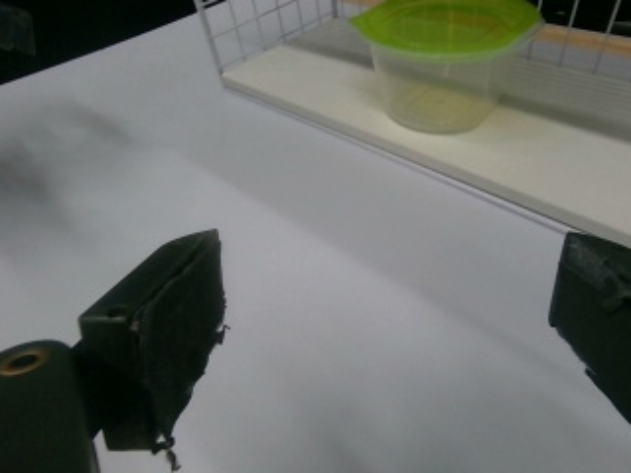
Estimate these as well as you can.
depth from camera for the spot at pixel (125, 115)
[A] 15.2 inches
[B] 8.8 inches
A

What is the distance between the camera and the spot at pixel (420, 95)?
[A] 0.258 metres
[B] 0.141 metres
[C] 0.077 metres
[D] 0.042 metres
A

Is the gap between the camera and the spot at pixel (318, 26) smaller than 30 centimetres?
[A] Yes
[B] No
B

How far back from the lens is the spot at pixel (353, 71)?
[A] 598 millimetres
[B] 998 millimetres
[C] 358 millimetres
C

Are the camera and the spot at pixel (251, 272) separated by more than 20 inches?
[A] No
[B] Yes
A

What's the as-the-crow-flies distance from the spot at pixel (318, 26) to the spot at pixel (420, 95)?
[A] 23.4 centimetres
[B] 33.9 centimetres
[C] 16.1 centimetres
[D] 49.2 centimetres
A

